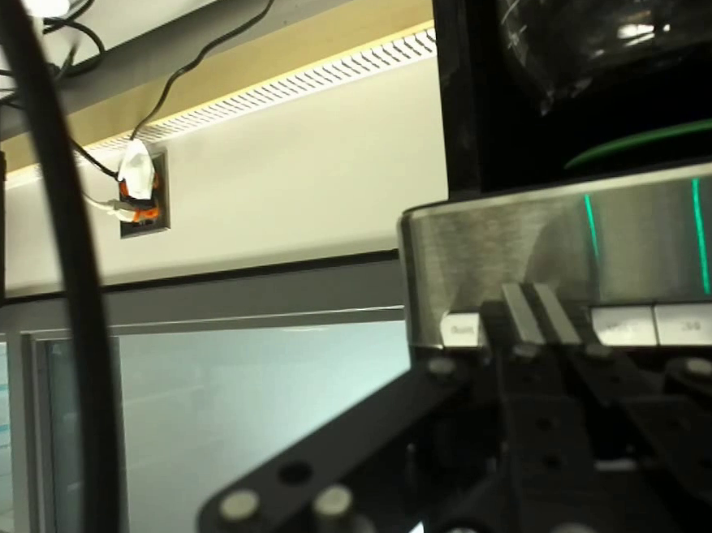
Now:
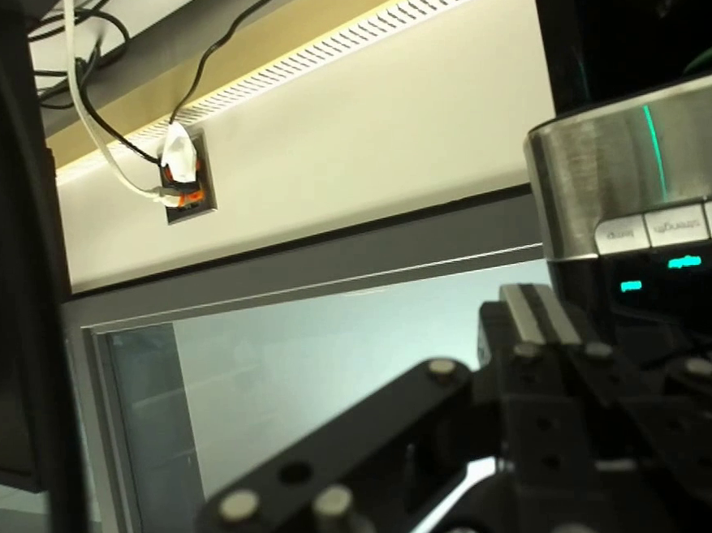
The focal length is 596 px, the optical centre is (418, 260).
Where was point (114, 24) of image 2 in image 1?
[89, 36]
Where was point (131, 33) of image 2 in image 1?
[106, 46]
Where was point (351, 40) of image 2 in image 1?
[316, 81]
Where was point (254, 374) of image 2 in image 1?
[191, 398]
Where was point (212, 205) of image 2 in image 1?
[166, 224]
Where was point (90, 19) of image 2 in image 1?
[64, 28]
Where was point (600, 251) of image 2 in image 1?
[444, 342]
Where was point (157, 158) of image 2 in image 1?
[114, 172]
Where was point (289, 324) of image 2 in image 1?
[232, 351]
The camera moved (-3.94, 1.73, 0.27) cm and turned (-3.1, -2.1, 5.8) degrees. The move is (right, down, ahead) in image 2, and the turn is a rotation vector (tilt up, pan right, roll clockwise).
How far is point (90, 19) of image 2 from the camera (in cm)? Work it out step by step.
Same point in image 1: (64, 28)
Lens distortion: small
Corrected for the turn = (64, 28) rotated by (3.1, 2.1, -5.8) degrees = (63, 32)
Parallax in x = 63 - 90 = -27 px
Pixels from centre = 63 - 418 = -355 px
Depth = (focal length × move right - pixels from centre × move ahead) / parallax = (596 × (-3.94) - (-355) × 0.27) / (-27) = (-2348.24 - (-95.85)) / (-27) = -2252.39 / (-27) = 83.4 cm
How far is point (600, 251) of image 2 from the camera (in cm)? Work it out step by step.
Same point in image 1: (444, 342)
Lens distortion: small
Corrected for the turn = (444, 342) rotated by (3.1, 2.1, -5.8) degrees = (472, 305)
Parallax in x = 472 - 600 = -128 px
Pixels from centre = 472 - 418 = 54 px
Depth = (focal length × move right - pixels from centre × move ahead) / parallax = (596 × (-3.94) - 54 × 0.27) / (-128) = (-2348.24 - 14.58) / (-128) = -2362.82 / (-128) = 18.5 cm
